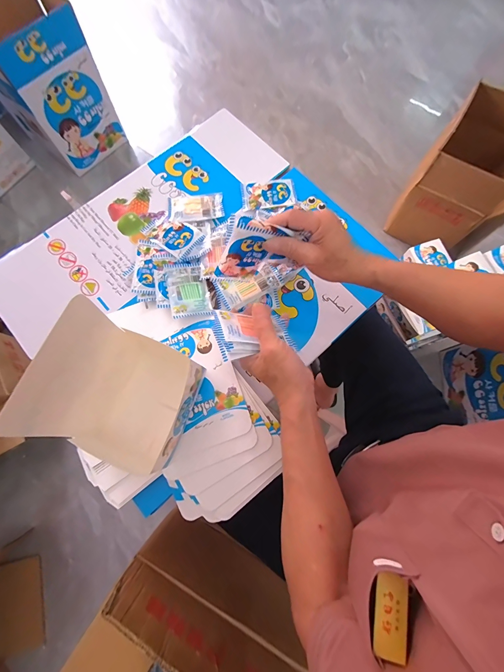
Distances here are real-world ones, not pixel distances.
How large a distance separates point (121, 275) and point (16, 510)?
101.9 cm

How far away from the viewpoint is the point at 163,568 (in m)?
0.47

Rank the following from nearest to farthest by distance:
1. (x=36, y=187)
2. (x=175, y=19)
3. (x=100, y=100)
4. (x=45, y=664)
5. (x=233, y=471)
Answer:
(x=233, y=471), (x=45, y=664), (x=100, y=100), (x=36, y=187), (x=175, y=19)

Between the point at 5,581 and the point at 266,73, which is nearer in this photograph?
the point at 5,581

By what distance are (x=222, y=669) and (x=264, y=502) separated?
0.672 feet

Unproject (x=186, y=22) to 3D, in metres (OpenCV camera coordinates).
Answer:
(-0.324, -1.562, 1.428)

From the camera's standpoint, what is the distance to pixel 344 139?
1.35 meters

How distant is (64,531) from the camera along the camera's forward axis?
91.2 centimetres

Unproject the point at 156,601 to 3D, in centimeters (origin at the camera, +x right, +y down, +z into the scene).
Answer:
(-13.7, 38.2, 41.2)

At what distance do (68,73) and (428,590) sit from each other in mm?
1532

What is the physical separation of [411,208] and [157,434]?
1.14 meters

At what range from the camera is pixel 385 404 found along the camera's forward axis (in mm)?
523

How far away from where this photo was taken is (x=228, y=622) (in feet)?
1.47

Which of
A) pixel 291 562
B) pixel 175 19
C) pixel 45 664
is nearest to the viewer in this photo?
pixel 291 562

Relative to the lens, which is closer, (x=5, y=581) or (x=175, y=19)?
(x=5, y=581)

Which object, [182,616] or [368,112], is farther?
[368,112]

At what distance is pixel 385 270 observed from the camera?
13.79 inches

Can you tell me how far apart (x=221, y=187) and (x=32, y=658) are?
4.645 ft

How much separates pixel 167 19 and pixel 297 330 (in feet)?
6.13

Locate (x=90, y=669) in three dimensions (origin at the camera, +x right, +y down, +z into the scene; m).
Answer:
(-0.240, 0.496, 0.426)

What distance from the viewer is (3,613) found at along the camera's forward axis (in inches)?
32.29

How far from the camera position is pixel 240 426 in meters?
0.41

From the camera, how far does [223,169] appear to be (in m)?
0.56
